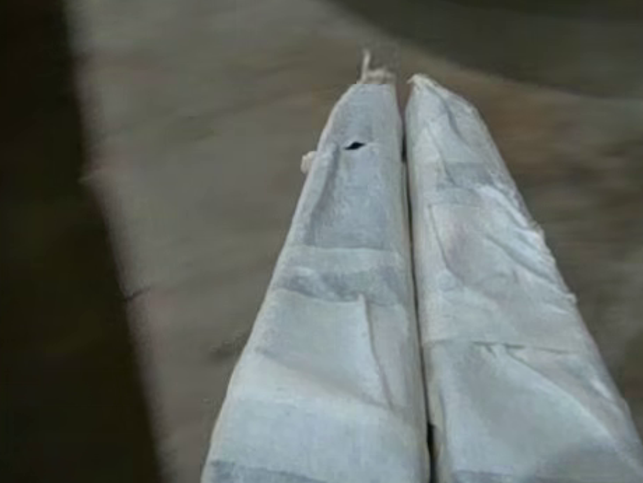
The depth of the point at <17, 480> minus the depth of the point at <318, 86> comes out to -29.1 centimetres.
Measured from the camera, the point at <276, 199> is 95.6 centimetres away.
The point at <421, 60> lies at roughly 106.4 centimetres from the camera.
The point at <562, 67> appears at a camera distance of 108.2 centimetres.
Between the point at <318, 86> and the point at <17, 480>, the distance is 54.4 centimetres.
